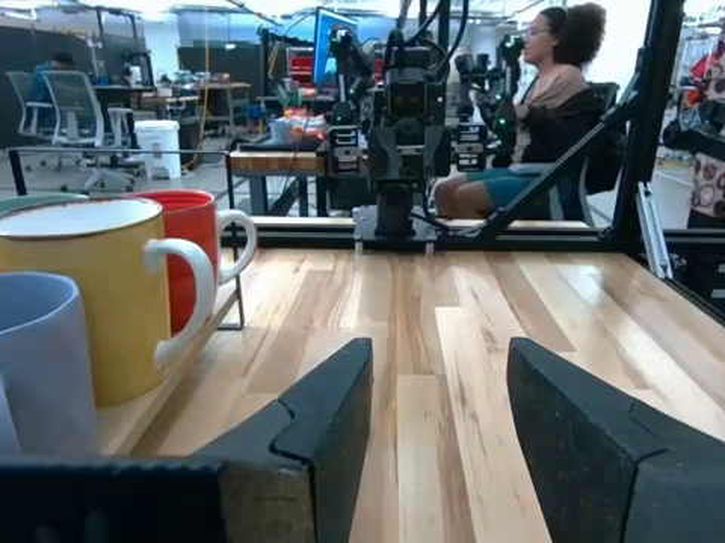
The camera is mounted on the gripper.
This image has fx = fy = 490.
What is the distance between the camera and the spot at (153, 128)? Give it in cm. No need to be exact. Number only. 546
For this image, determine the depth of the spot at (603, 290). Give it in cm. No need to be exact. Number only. 60
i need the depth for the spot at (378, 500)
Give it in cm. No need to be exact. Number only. 30
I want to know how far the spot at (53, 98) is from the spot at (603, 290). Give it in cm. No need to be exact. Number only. 529
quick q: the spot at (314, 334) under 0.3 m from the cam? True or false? false
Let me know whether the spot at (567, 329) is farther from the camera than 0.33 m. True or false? true
